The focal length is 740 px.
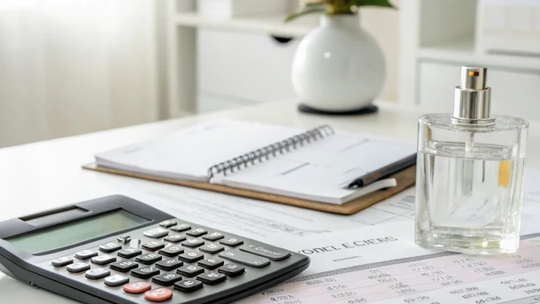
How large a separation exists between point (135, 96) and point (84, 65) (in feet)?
0.72

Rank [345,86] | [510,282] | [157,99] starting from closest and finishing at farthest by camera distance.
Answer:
1. [510,282]
2. [345,86]
3. [157,99]

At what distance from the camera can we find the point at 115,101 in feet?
7.68

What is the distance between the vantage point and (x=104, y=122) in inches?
91.2

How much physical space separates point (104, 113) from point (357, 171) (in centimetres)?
164

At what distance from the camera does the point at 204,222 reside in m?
0.68

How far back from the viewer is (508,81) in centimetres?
158

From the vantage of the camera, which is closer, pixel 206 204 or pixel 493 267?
pixel 493 267

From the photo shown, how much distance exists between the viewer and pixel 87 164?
0.90m

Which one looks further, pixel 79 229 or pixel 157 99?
pixel 157 99

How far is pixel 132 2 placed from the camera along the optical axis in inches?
91.7

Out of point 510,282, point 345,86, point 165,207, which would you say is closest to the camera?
point 510,282

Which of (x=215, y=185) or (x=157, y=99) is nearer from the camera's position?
(x=215, y=185)

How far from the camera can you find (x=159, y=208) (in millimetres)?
726

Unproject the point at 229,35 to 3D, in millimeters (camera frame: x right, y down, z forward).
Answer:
(-118, -340, 2163)

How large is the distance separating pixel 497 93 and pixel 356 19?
554 millimetres

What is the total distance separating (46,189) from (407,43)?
1.12 meters

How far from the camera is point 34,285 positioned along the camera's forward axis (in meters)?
0.53

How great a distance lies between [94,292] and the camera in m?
0.49

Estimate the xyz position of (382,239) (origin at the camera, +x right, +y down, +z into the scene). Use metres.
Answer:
(0.10, 0.07, 0.62)

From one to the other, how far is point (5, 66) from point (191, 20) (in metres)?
0.54

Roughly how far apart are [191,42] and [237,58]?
25 cm

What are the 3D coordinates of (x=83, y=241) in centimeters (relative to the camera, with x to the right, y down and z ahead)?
(-14, 7, 57)
